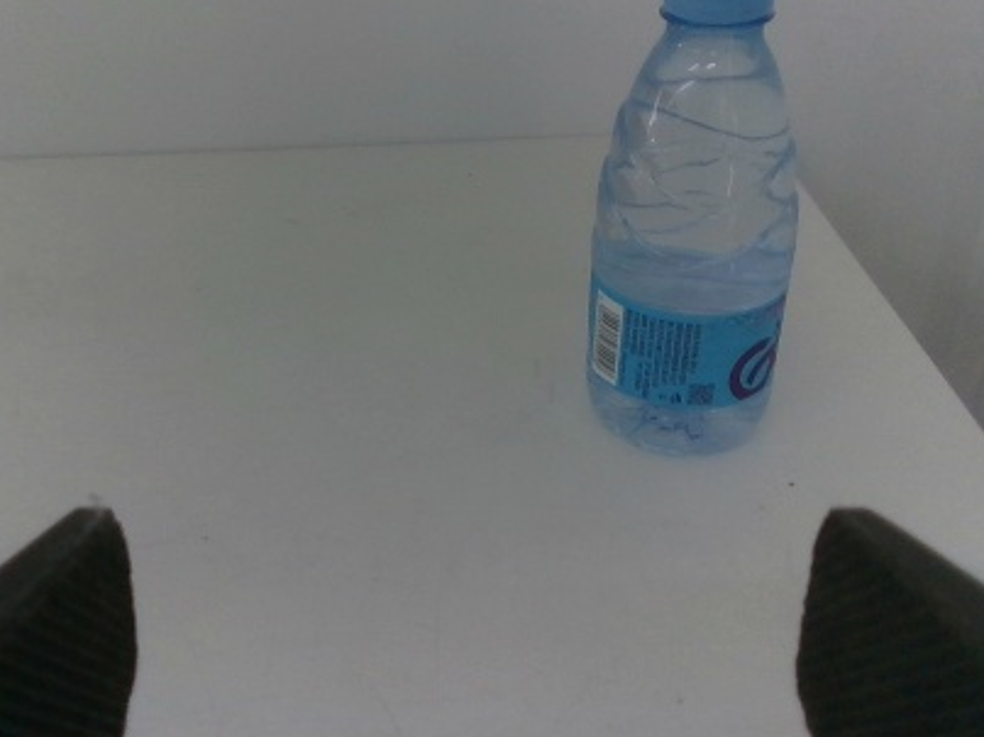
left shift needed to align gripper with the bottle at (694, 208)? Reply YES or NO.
NO
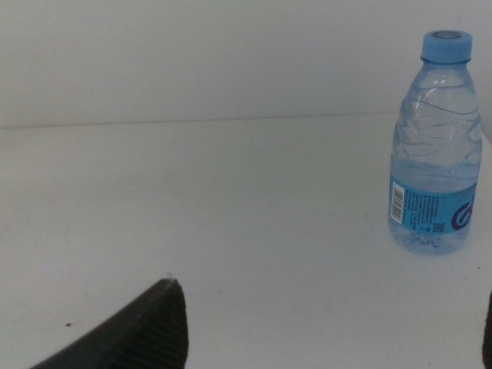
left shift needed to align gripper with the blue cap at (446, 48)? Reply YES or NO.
NO
